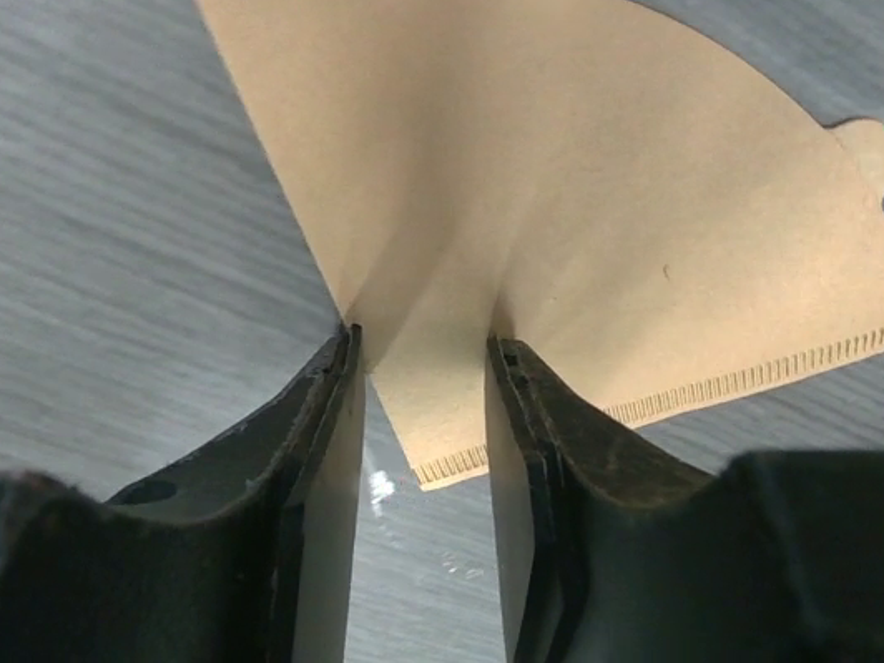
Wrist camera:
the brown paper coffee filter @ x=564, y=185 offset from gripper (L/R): right by 1.0 inches
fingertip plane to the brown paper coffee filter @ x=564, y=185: 0.6 inches
